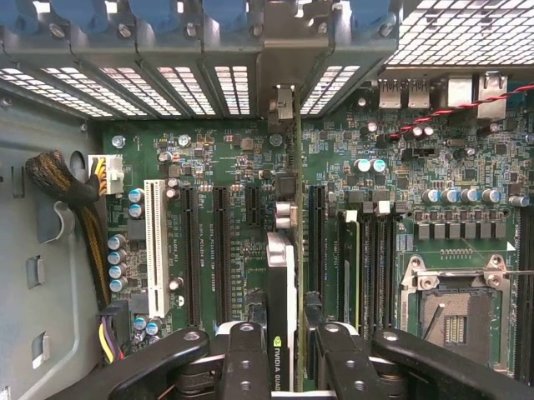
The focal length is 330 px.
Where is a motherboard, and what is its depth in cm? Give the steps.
Position in the image: (410, 224)
Edges: (108, 213), (521, 239)
Size in pixels = sqrt((521 - 108)^2 + (239 - 213)^2) = 414 px
Real size ≈ 27.7 cm
Distance = focal length * real size / size in pixels = 330 * 27.7 / 414 = 22.1 cm
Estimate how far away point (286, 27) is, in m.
0.101
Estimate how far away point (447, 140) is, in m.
0.216
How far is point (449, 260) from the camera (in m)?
0.220
